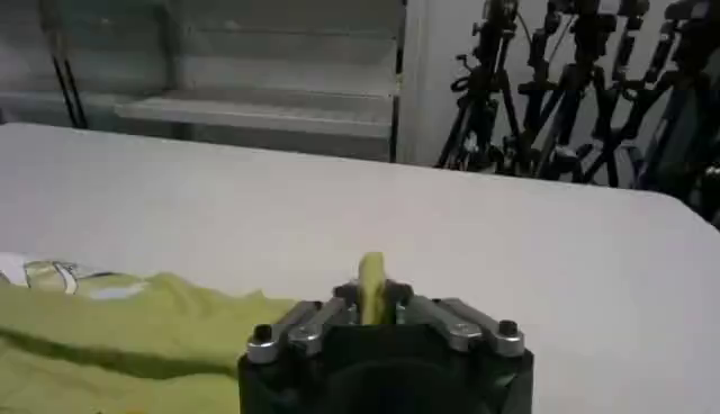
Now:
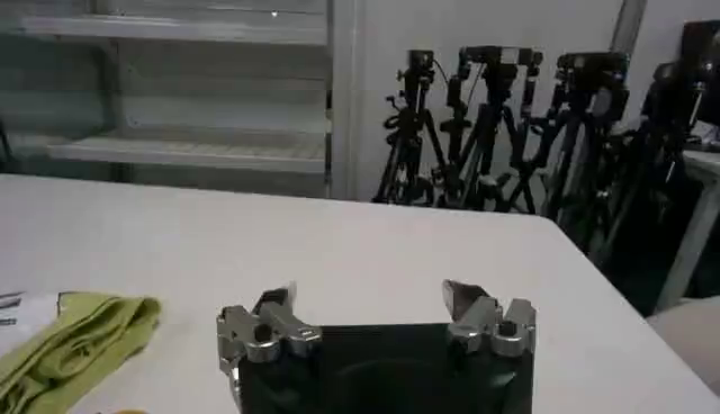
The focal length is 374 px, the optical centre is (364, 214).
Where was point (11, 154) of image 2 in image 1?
[83, 112]
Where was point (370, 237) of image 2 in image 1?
[459, 209]
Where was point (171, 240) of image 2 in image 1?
[240, 202]
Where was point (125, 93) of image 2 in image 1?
[185, 52]
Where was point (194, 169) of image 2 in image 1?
[251, 131]
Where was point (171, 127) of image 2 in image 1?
[230, 87]
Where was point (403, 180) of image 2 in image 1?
[471, 148]
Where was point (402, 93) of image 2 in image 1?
[475, 52]
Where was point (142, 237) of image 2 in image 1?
[210, 198]
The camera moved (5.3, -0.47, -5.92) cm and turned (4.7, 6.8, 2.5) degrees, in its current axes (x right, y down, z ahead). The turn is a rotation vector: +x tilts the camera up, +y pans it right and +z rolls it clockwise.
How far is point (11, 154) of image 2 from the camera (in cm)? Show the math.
In image 1: (83, 112)
Lens distortion: small
Without the rotation = (83, 112) rotated by (-4.7, -6.8, -2.5) degrees = (9, 150)
Disparity in y = 150 - 154 = -4 px, too small to triangulate
Estimated depth ~ 107.4 cm
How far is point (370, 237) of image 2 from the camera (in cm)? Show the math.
In image 1: (459, 209)
Lens distortion: small
Without the rotation = (459, 209) rotated by (-4.7, -6.8, -2.5) degrees = (413, 236)
Disparity in x = 413 - 370 = 43 px
Pixels from centre = 413 - 364 = 49 px
Depth = (focal length * move right - pixels from centre * move ahead) / disparity = (374 * 5.3 - 49 * (-5.92)) / 43 = (1982.2 - (-290.08)) / 43 = 2272.28 / 43 = 52.8 cm
